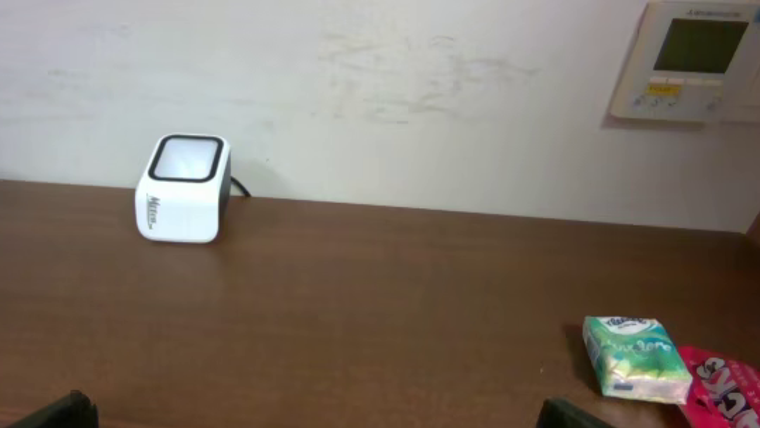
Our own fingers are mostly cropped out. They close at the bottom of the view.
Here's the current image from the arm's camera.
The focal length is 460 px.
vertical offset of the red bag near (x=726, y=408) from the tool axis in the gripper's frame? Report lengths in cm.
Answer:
down 14.5 centimetres
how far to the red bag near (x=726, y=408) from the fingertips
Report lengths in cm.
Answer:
34.4 centimetres
